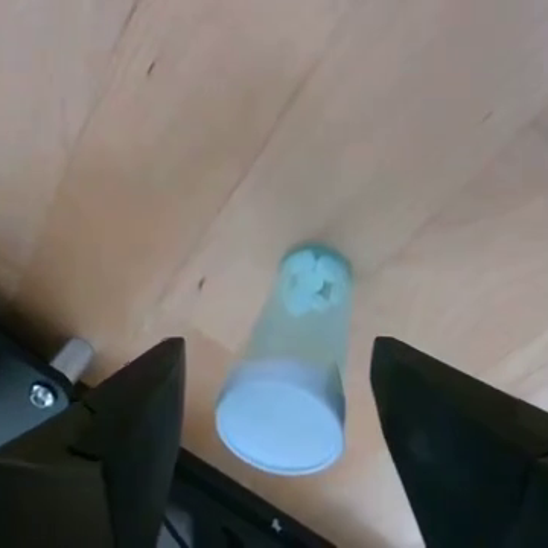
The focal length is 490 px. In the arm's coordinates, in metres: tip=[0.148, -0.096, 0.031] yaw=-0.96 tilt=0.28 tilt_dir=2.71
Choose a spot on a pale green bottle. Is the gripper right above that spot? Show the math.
Pale green bottle: pixel (289, 366)
Going straight down, the gripper lands at: (276, 365)
Gap right in the picture ≈ 0.004 m
Gap up in the picture ≈ 0.006 m
Picture right, in the arm's axes = (cos(yaw), sin(yaw)) = (cos(-0.96), sin(-0.96)) = (0.574, -0.819)
Picture up, in the arm's axes = (-sin(yaw), cos(yaw)) = (0.819, 0.574)
Move = gap right × picture right + gap up × picture up = 0.004 × (0.574, -0.819) + 0.006 × (0.819, 0.574) = (0.007, 0.000) m
Goal = tip + move = (0.148, -0.096) + (0.007, 0.000) = (0.155, -0.096) m
Length of the move = √(0.007² + 0.000²) = 0.007 m
Lined up (within 0.02 m)? 0.007 < 0.02, so yes
